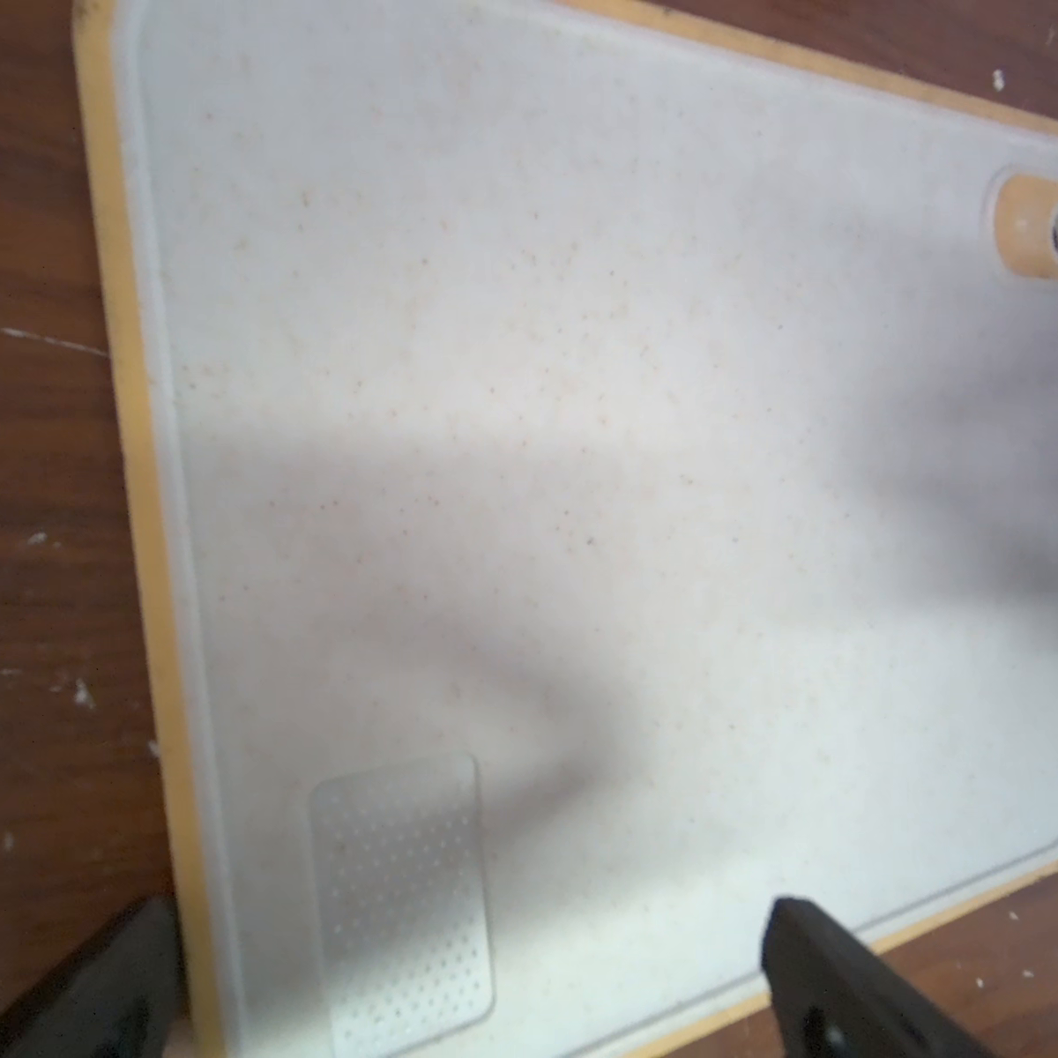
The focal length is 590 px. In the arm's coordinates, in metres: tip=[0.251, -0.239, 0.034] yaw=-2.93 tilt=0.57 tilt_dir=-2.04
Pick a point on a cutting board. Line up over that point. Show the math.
Cutting board: pixel (614, 317)
Spot straight below the gripper: (441, 849)
Gap right in the image ~ 0.035 m
Gap up in the image ~ 0.093 m
Image right, in the arm's axes = (cos(yaw), sin(yaw)) = (cos(-2.93), sin(-2.93)) = (-0.978, -0.210)
Image up, in the arm's axes = (-sin(yaw), cos(yaw)) = (0.210, -0.978)
Move = gap right * image right + gap up * image up = 0.035 * (-0.978, -0.210) + 0.093 * (0.210, -0.978) = (-0.015, -0.098) m
Target = tip + move = (0.251, -0.239) + (-0.015, -0.098) = (0.236, -0.337) m
Distance to move = sqrt((-0.015)**2 + (-0.098)**2) = 0.099 m
Lined up before the move (within 0.02 m)? 0.099 >= 0.02, so no
